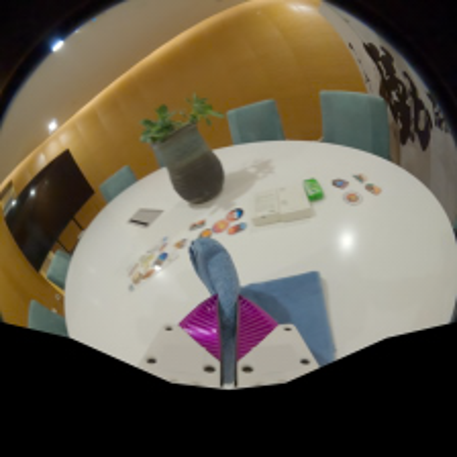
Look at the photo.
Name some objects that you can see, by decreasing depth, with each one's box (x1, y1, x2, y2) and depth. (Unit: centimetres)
teal chair: [100, 165, 137, 202], 178.4 cm
teal chair: [226, 100, 286, 145], 125.2 cm
gray plant pot: [153, 124, 224, 204], 57.8 cm
round colorful sticker: [226, 208, 243, 220], 54.0 cm
round colorful sticker: [200, 229, 212, 239], 53.2 cm
round colorful sticker: [212, 220, 229, 233], 52.5 cm
round colorful sticker: [229, 222, 247, 235], 48.7 cm
green plant: [141, 94, 224, 143], 46.5 cm
green box: [304, 180, 324, 202], 44.9 cm
round colorful sticker: [343, 192, 363, 206], 38.4 cm

